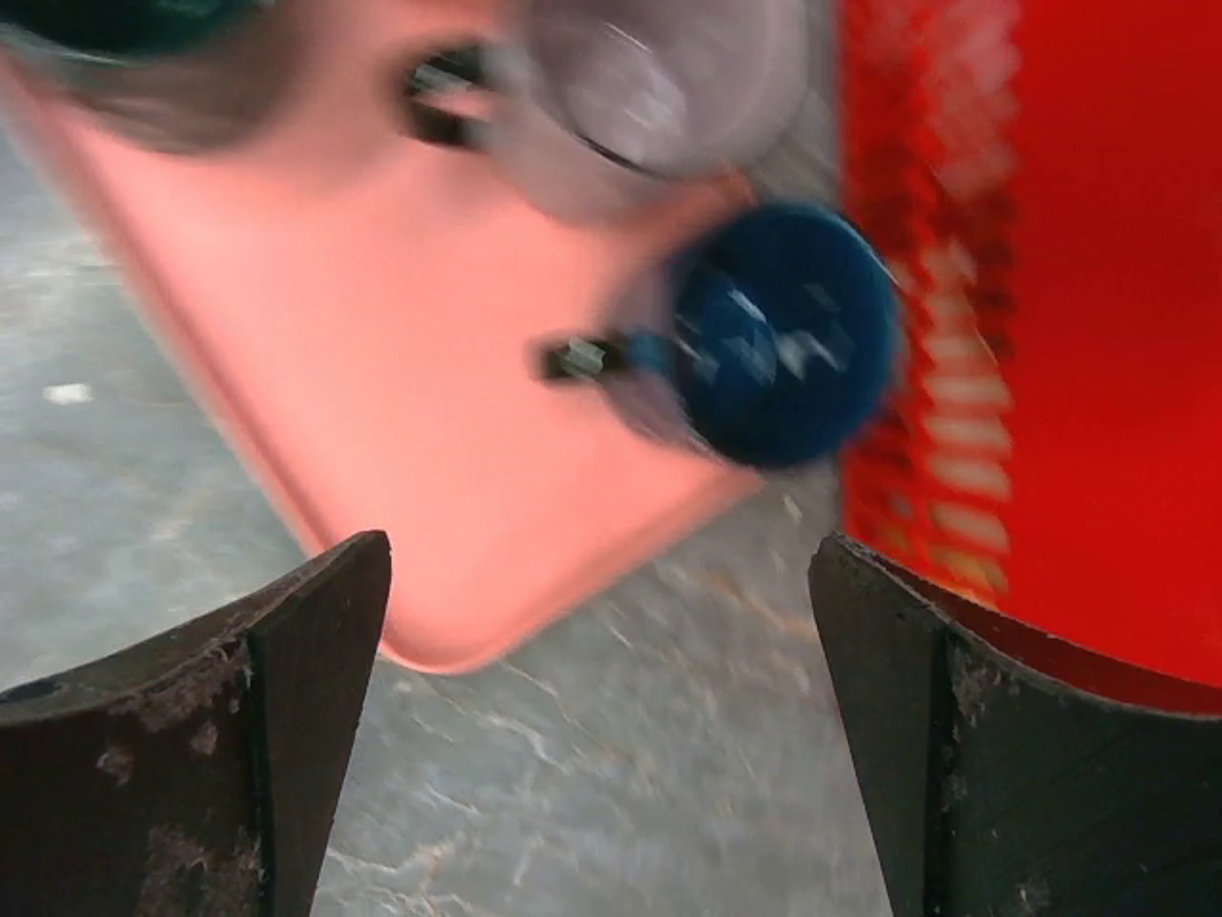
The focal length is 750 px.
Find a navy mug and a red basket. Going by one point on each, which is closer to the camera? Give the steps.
Navy mug: pixel (745, 352), depth ≈ 31.9 cm
Red basket: pixel (1033, 142), depth ≈ 22.4 cm
Depths: 22.4 < 31.9
Answer: red basket
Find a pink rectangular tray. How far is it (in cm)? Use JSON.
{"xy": [346, 281], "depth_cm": 27.5}
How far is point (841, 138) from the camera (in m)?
0.332
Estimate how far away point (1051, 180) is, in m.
0.218
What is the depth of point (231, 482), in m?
0.271
